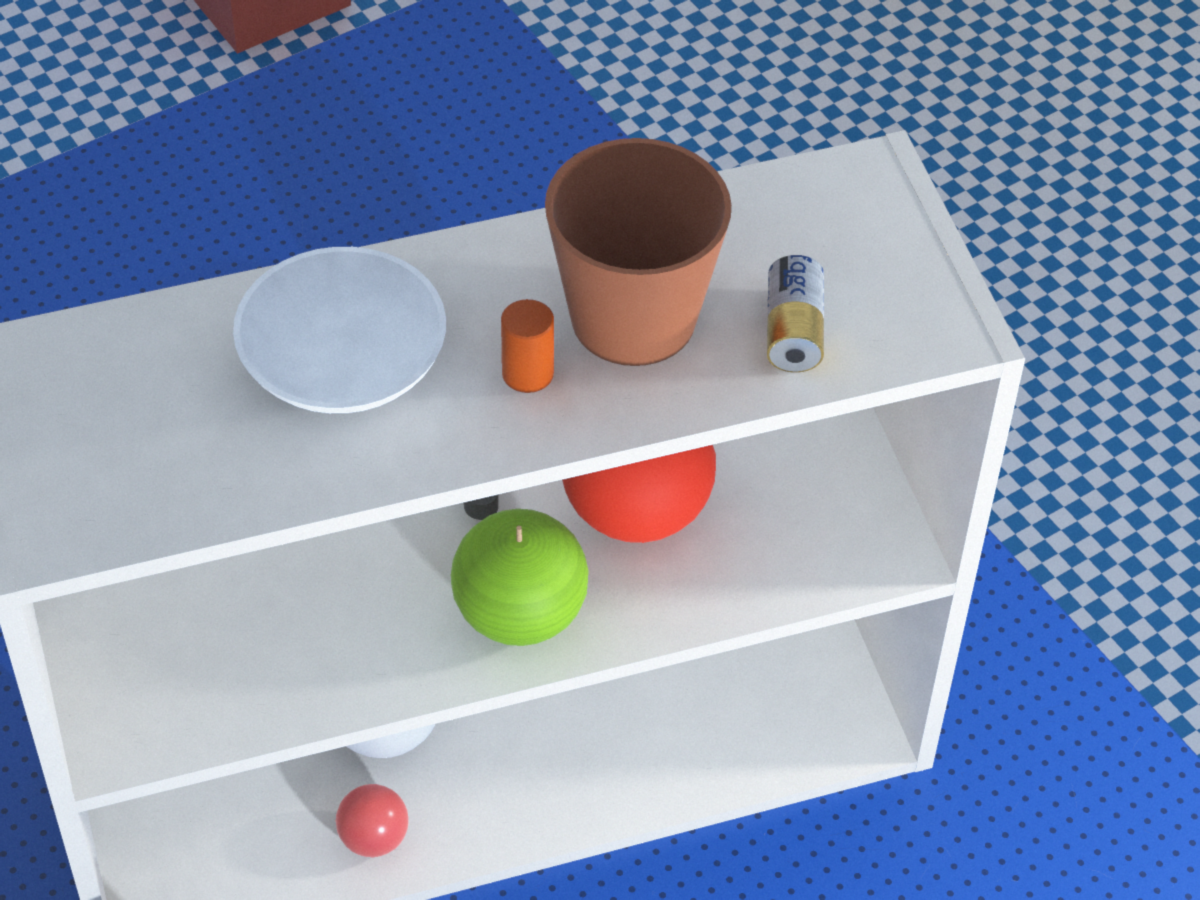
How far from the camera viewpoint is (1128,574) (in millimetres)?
2440

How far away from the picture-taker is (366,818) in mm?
1416

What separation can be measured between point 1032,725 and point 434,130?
0.599 m

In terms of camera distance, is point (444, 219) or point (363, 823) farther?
point (444, 219)

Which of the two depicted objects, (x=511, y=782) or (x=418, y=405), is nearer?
(x=418, y=405)

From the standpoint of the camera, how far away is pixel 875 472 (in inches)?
54.79

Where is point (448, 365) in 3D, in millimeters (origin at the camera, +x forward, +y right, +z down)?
(1202, -69, -39)

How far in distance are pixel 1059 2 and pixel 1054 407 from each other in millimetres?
583

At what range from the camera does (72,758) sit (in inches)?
50.21

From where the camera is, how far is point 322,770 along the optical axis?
58.19 inches

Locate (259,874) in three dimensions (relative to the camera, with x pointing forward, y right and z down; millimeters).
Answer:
(1437, -187, 233)

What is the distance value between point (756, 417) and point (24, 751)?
537mm

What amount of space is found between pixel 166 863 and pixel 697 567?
0.345 meters

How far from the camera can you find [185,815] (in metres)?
1.459

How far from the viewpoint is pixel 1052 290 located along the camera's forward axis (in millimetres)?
2655

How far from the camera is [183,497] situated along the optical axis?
1.153m

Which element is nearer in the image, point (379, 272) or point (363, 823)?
point (379, 272)
